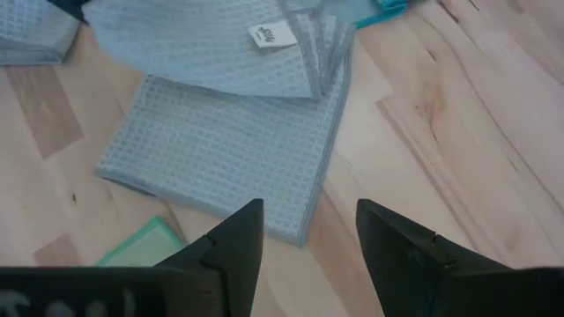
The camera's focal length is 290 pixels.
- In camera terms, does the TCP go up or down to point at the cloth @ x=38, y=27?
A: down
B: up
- B
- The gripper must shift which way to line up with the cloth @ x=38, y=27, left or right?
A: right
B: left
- B
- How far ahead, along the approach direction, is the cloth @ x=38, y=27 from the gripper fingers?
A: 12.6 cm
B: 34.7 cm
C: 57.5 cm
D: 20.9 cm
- D
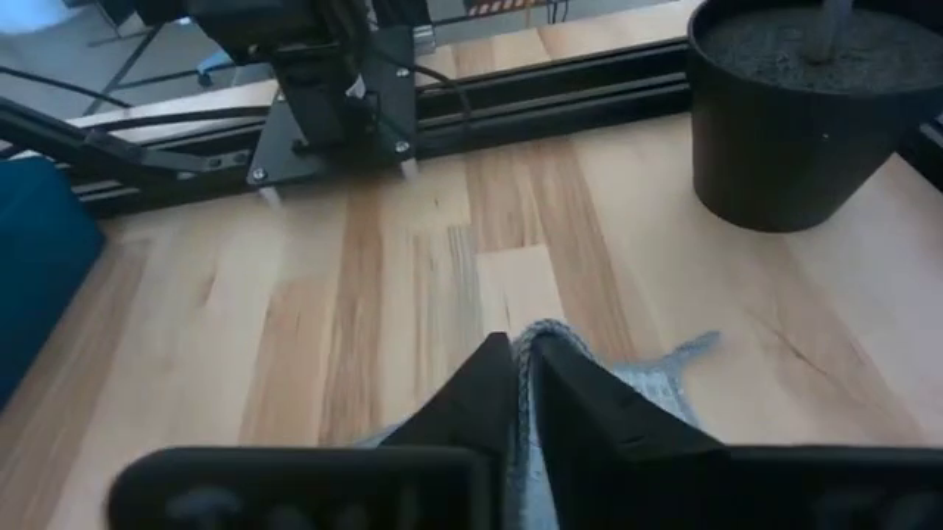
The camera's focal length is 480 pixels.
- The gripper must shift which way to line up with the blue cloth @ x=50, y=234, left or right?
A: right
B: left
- B
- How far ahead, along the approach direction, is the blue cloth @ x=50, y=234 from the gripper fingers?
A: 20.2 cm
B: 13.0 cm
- A
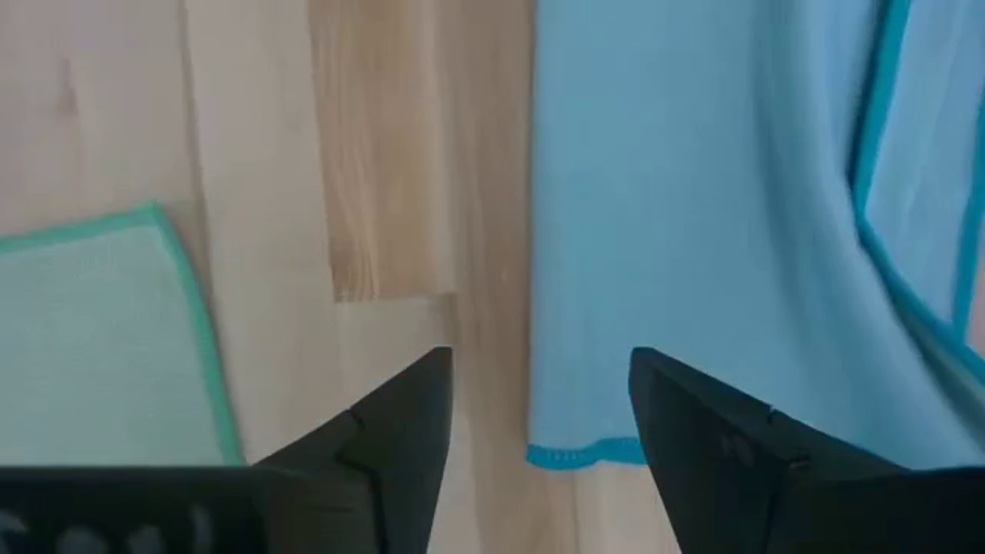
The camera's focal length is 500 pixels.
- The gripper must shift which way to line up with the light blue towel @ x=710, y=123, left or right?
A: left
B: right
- B
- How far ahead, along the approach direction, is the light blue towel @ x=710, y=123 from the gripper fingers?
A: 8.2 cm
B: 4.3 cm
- A
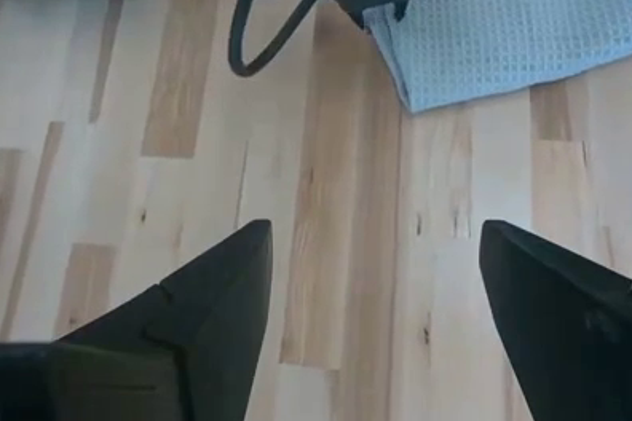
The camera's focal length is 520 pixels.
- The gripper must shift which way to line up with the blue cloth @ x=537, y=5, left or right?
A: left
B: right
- B
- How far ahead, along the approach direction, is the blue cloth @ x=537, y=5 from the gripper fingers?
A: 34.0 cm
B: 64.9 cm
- A
